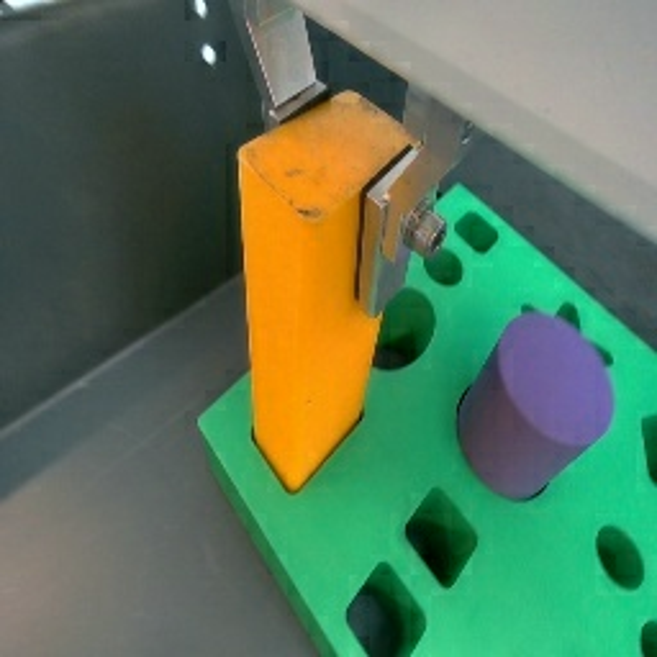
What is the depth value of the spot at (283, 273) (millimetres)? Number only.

122

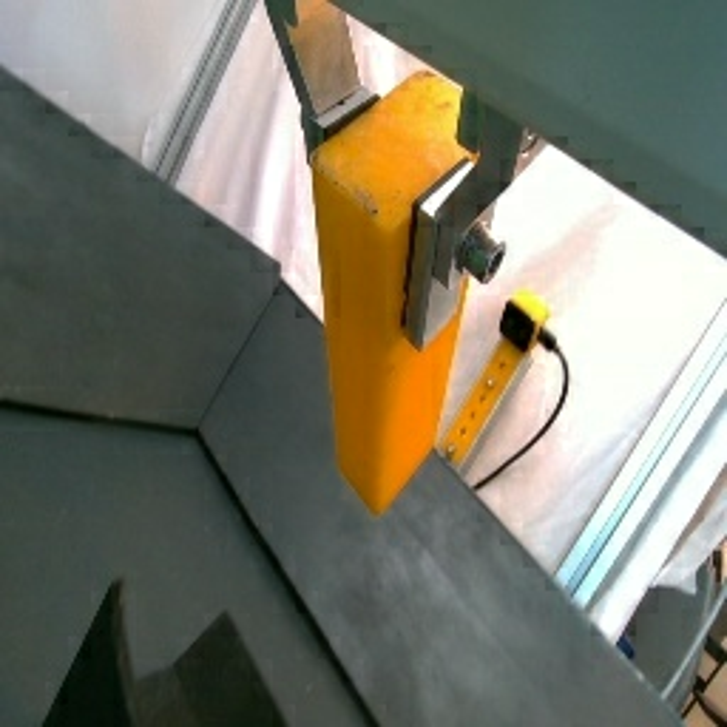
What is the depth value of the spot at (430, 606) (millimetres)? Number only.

420

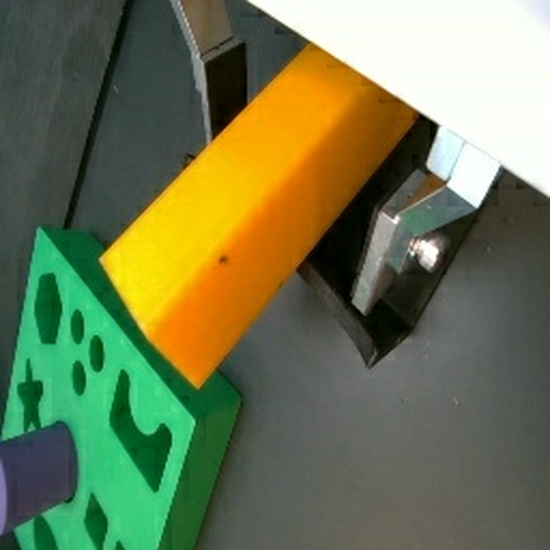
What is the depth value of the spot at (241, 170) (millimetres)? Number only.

116

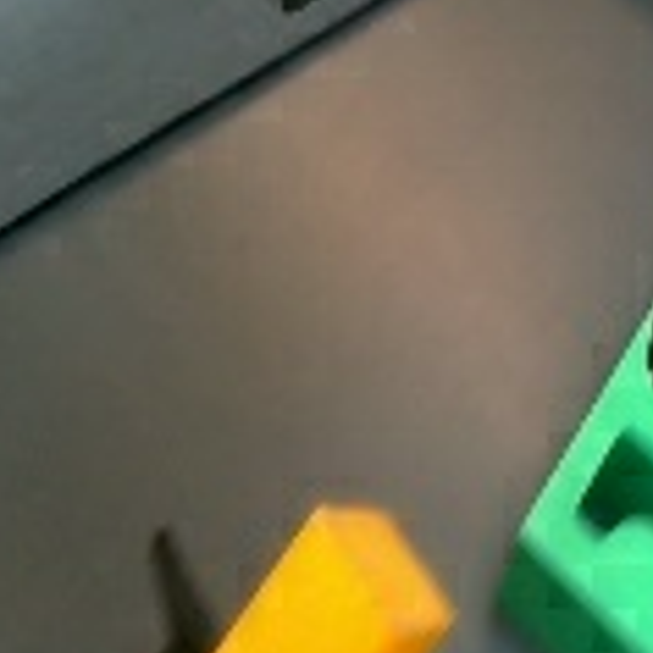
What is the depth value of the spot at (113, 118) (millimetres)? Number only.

426

